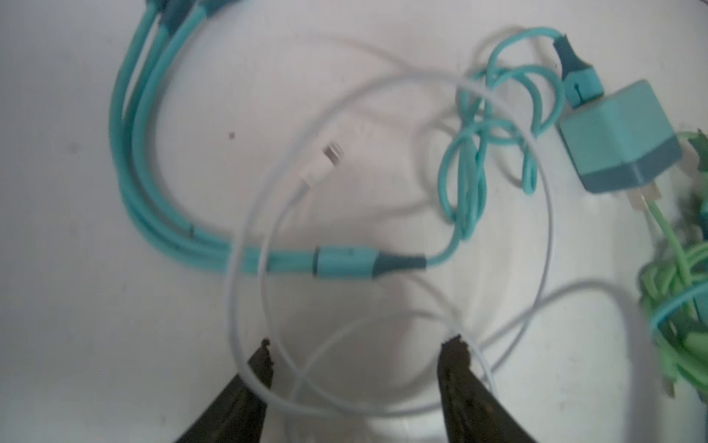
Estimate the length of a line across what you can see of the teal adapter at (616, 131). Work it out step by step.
Actual span ≈ 4.7 cm
Edges: (601, 98), (641, 186)
Span in the image = √((641 − 601)² + (186 − 98)²) = 97 px
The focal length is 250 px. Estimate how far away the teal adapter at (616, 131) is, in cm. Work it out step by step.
Depth = focal length × actual span / span in the image = 250 × 4.7 / 97 = 12.1 cm
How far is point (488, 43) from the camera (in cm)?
14.6
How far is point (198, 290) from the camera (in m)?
0.096
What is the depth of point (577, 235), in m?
0.142
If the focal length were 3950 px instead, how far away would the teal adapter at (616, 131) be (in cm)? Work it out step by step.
Depth = focal length × actual span / span in the image = 3950 × 4.7 / 97 = 191.4 cm
